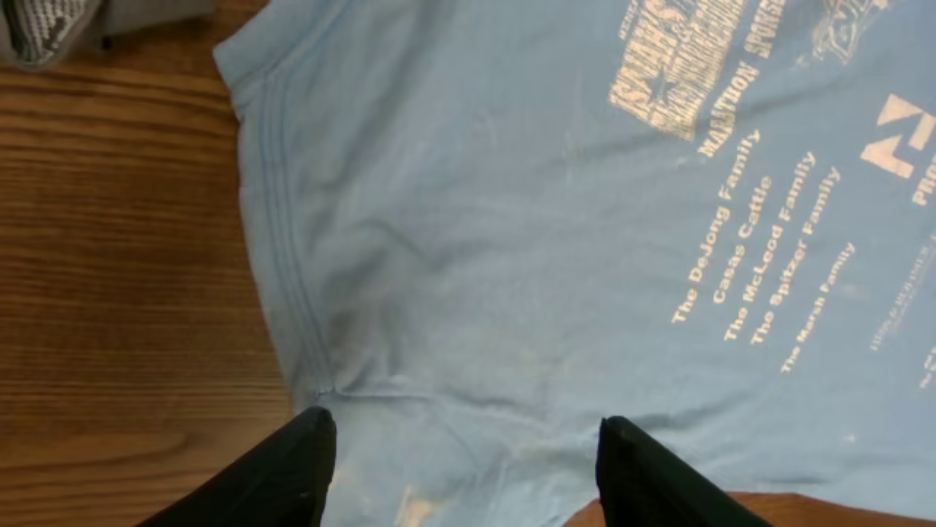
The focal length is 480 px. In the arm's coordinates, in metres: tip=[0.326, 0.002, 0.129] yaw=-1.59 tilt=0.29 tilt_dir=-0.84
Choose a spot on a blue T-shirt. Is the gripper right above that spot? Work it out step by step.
Blue T-shirt: at (587, 196)
Spot straight below the gripper: (406, 261)
Error right in the image ≈ 0.090 m
Error up in the image ≈ 0.030 m
Image right, in the arm's axes = (cos(yaw), sin(yaw)) = (cos(-1.59), sin(-1.59)) = (-0.019, -1.000)
Image up, in the arm's axes = (-sin(yaw), cos(yaw)) = (1.000, -0.019)
Move = error right * image right + error up * image up = 0.090 * (-0.019, -1.000) + 0.030 * (1.000, -0.019) = (0.028, -0.091) m
Goal = tip + move = (0.326, 0.002) + (0.028, -0.091) = (0.354, -0.089) m
Distance to move = sqrt(0.028^2 + (-0.091)^2) = 0.095 m
Lined up (within 0.02 m)? 0.095 >= 0.02, so no
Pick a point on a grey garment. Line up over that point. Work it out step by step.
Grey garment: at (47, 27)
Spot straight below the gripper: (406, 261)
Error right in the image ≈ -0.099 m
Error up in the image ≈ 0.085 m
Image right, in the arm's axes = (cos(yaw), sin(yaw)) = (cos(-1.59), sin(-1.59)) = (-0.019, -1.000)
Image up, in the arm's axes = (-sin(yaw), cos(yaw)) = (1.000, -0.019)
Move = error right * image right + error up * image up = -0.099 * (-0.019, -1.000) + 0.085 * (1.000, -0.019) = (0.087, 0.097) m
Goal = tip + move = (0.326, 0.002) + (0.087, 0.097) = (0.413, 0.099) m
Distance to move = sqrt(0.087^2 + 0.097^2) = 0.130 m
Lined up before moving (within 0.02 m)? 0.130 >= 0.02, so no
